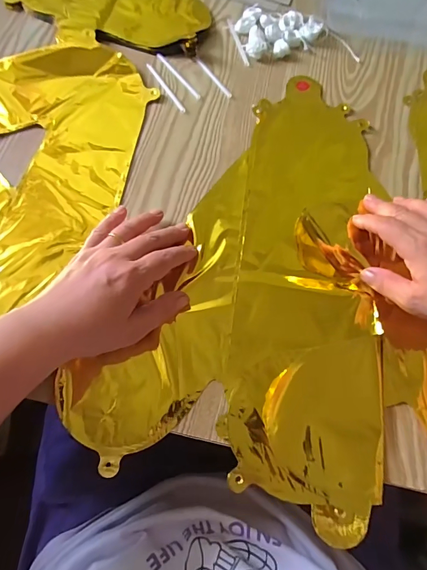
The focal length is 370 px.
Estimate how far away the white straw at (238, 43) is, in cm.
45.3
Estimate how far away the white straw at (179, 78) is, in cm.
42.9
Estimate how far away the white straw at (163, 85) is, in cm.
42.0
